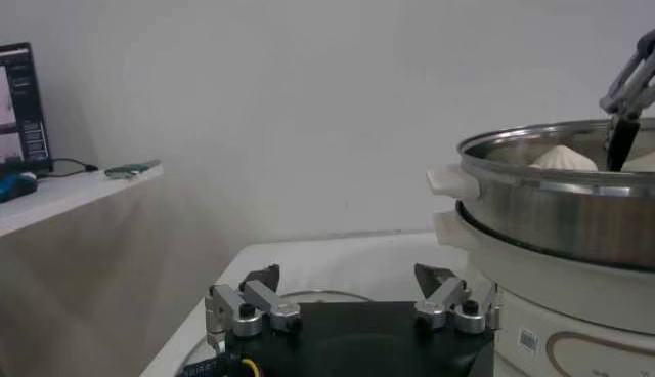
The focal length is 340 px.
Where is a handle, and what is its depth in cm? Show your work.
Pixel: (451, 182)
Edges: (428, 181), (477, 181)
Span in pixels = 477 - 428 = 49 px
Actual span ≈ 4.9 cm
Depth = focal length × actual span / span in pixels = 340 × 4.9 / 49 = 34.0 cm
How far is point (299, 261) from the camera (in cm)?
64.3
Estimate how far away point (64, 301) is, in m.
0.873
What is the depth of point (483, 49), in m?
0.597
